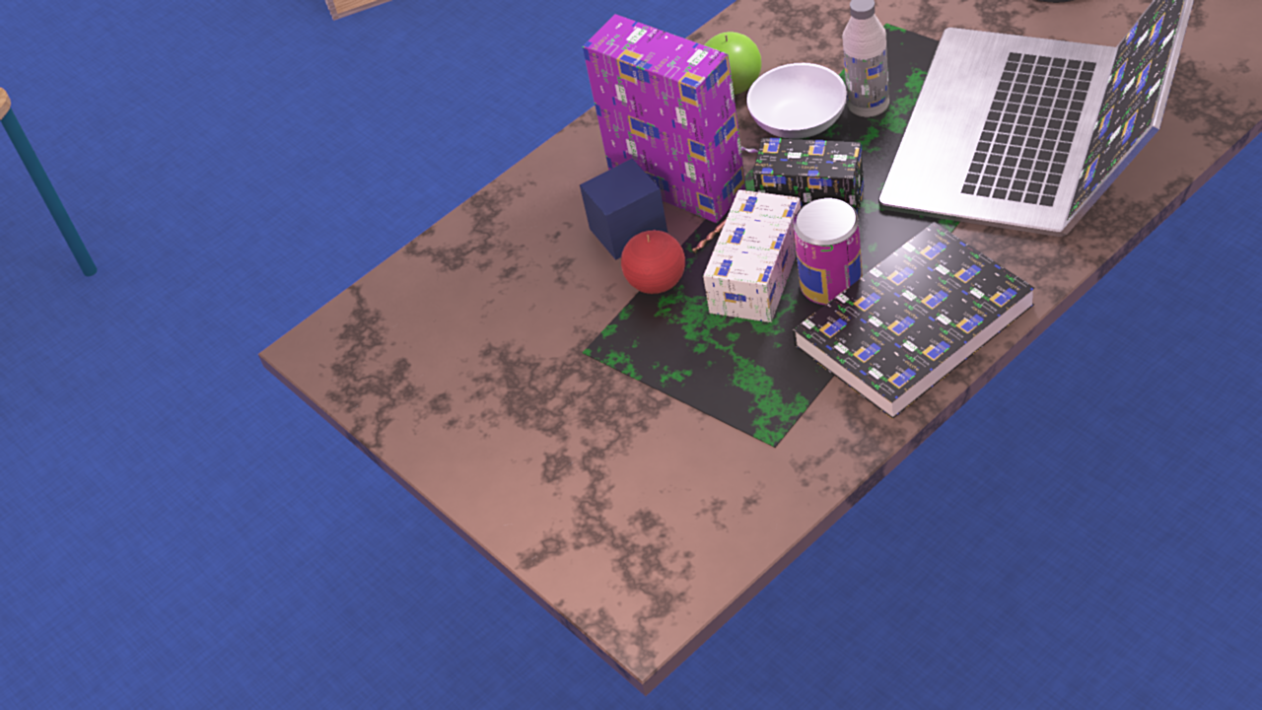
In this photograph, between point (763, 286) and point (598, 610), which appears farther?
point (763, 286)

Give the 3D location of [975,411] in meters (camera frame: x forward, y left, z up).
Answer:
(3.058, -0.581, -0.096)

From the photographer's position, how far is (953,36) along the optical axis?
2.383 meters

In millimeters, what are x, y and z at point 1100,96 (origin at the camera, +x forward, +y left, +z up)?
(2271, -588, 324)

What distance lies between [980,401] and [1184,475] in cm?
35.5

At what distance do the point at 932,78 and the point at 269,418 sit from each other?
148.1 centimetres

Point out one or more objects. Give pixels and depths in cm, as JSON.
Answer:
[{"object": "book", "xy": [913, 319], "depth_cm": 205.5}, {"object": "can", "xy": [827, 248], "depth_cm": 204.8}]

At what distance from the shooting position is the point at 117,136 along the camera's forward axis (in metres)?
3.864

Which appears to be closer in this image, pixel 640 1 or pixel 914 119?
pixel 914 119

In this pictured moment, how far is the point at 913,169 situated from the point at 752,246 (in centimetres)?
25.9

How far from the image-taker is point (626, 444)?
2.038 m

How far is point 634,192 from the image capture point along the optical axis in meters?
2.186

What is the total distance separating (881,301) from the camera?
208.0 centimetres

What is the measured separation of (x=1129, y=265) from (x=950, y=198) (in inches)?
44.87

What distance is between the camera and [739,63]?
2337 millimetres

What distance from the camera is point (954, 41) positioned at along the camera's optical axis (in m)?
2.377

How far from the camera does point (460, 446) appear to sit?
81.53 inches

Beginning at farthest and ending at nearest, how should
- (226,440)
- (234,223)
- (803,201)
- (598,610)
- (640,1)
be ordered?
(640,1) → (234,223) → (226,440) → (803,201) → (598,610)
